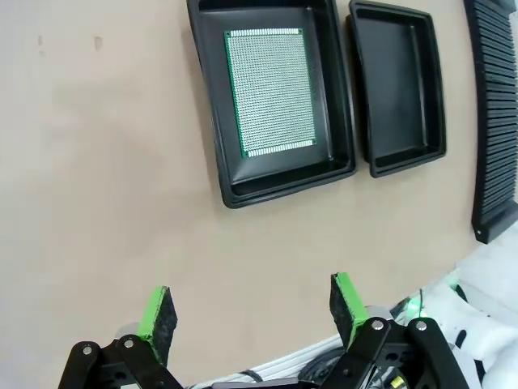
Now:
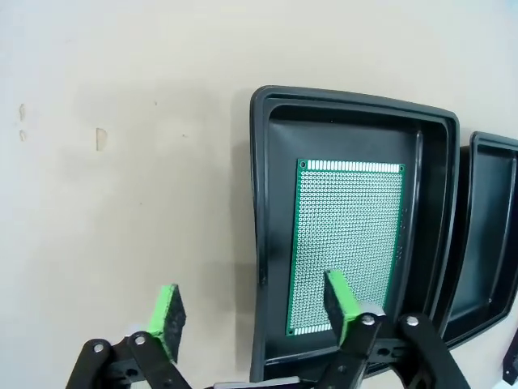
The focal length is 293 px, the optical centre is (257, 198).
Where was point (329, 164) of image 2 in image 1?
[245, 31]
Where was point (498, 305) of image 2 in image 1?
[434, 147]
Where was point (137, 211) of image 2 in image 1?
[126, 81]
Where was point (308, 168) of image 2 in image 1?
[232, 36]
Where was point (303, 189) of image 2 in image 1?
[231, 49]
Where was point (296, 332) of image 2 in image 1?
[250, 154]
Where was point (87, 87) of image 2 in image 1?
[85, 15]
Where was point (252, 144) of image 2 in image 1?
[190, 18]
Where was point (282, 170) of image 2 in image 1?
[214, 40]
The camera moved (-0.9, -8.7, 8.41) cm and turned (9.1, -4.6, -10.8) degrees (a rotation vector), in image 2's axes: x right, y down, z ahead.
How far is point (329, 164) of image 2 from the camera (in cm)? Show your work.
In image 1: (245, 31)
Lens distortion: too large to triangulate
Depth by eye ~ 17.0 cm
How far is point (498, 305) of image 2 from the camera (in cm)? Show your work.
In image 1: (434, 147)
Lens distortion: too large to triangulate
Depth by eye ~ 22.7 cm
